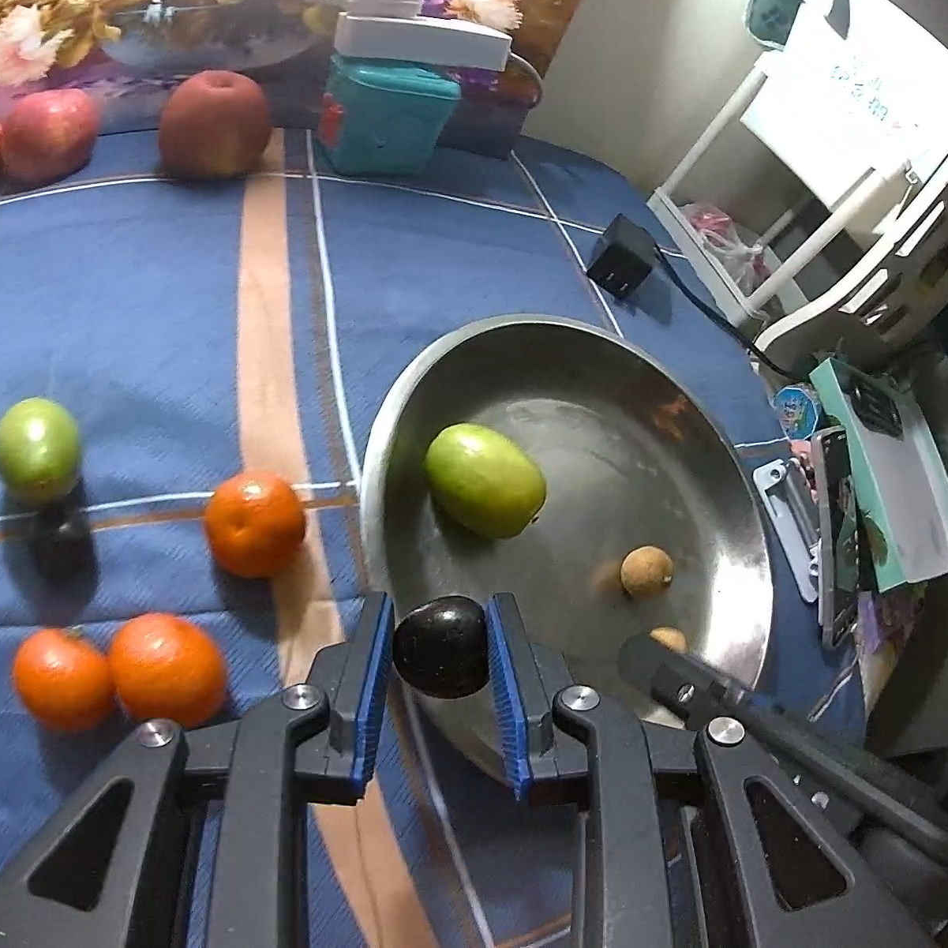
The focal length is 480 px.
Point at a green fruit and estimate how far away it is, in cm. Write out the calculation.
Position in the image: (485, 482)
Endpoints: (431, 443), (534, 516)
Span in the image = sqrt((534 - 431)**2 + (516 - 443)**2) = 126 px
Actual span ~ 4.9 cm
Distance from the camera = focal length * actual span / span in the image = 480 * 4.9 / 126 = 18.7 cm
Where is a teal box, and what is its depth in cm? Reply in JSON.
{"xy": [384, 116], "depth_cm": 25.0}
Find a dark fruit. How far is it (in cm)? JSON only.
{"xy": [440, 639], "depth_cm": 11.4}
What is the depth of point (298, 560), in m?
0.176
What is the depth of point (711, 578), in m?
0.242
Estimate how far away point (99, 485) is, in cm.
15.7
